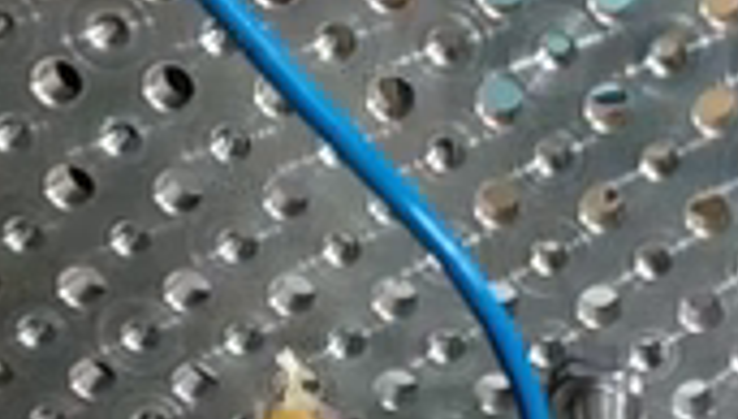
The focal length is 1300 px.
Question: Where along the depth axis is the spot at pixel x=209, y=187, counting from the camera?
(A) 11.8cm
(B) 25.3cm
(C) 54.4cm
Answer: B

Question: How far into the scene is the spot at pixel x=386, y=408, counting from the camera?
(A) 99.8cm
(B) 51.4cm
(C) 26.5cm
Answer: C

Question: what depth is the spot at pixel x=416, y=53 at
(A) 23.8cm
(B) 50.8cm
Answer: A

